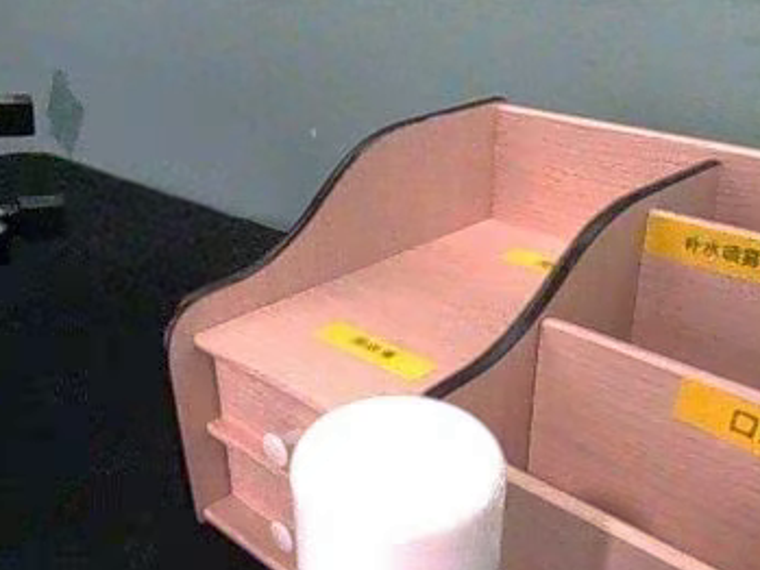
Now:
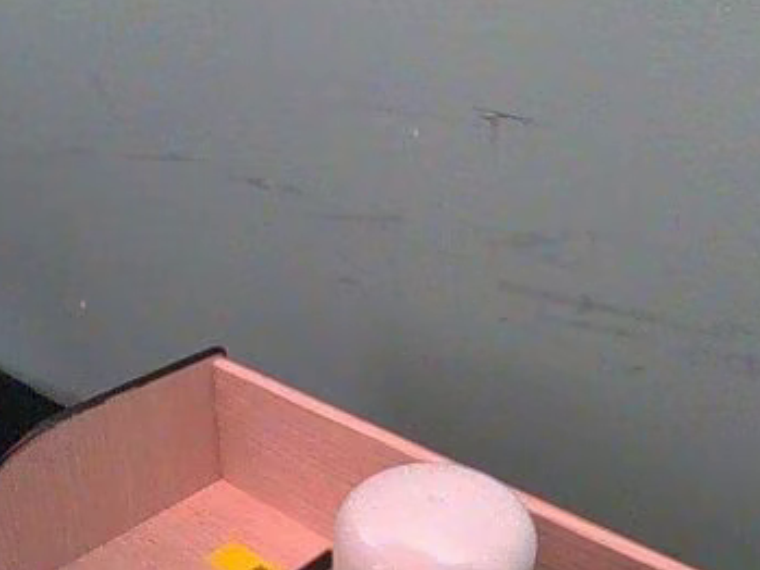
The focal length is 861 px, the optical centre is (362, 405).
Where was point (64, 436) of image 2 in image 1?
[399, 142]
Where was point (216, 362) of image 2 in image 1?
[499, 106]
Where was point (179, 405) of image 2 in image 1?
[471, 140]
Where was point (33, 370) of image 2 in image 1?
[252, 207]
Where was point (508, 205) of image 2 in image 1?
out of view
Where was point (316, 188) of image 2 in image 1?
out of view
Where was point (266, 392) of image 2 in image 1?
[550, 121]
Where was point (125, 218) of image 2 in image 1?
[369, 40]
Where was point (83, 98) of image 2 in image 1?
out of view
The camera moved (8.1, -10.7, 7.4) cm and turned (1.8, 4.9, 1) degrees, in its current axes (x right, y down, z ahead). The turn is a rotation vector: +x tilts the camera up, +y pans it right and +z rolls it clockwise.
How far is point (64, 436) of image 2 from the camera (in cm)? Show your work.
Match in image 1: (399, 142)
Lens distortion: small
With the camera's turn undone = (399, 142) rotated by (-1.8, -4.9, -1) degrees = (321, 171)
Parallax in y = 171 - 436 = -265 px
Pixels from centre = 171 - 405 = -234 px
Depth = (focal length * move down - pixels from centre * move ahead) / parallax = (861 * (-10.7) - (-234) * 7.4) / (-265) = (-9212.7 - (-1731.6)) / (-265) = -7481.1 / (-265) = 28.2 cm
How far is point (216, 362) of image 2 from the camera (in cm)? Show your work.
Match in image 1: (499, 106)
Lens distortion: small
With the camera's turn undone = (499, 106) rotated by (-1.8, -4.9, -1) degrees = (418, 137)
Parallax in y = 137 - 362 = -225 px
Pixels from centre = 137 - 405 = -268 px
Depth = (focal length * move down - pixels from centre * move ahead) / parallax = (861 * (-10.7) - (-268) * 7.4) / (-225) = (-9212.7 - (-1983.2)) / (-225) = -7229.5 / (-225) = 32.1 cm
